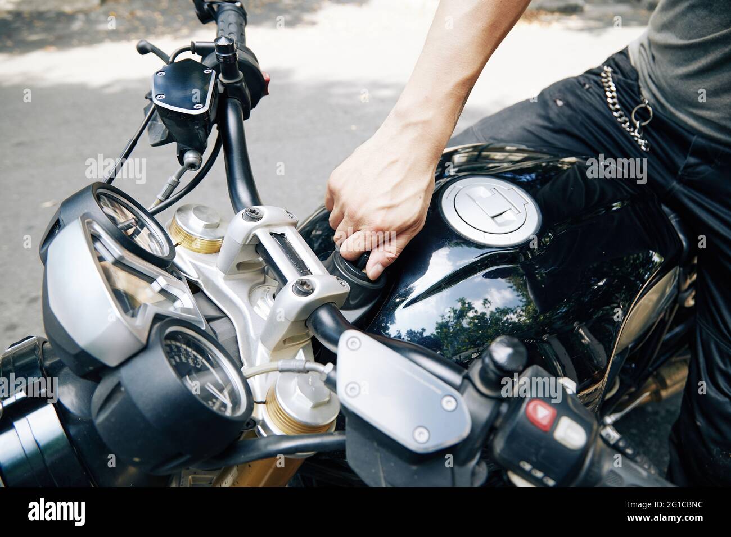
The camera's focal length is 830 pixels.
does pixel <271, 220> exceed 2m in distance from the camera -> no
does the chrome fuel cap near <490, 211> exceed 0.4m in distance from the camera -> yes
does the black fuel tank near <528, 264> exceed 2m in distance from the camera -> no
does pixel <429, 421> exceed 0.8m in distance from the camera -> no
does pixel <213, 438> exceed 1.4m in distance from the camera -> no
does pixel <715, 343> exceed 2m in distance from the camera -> no
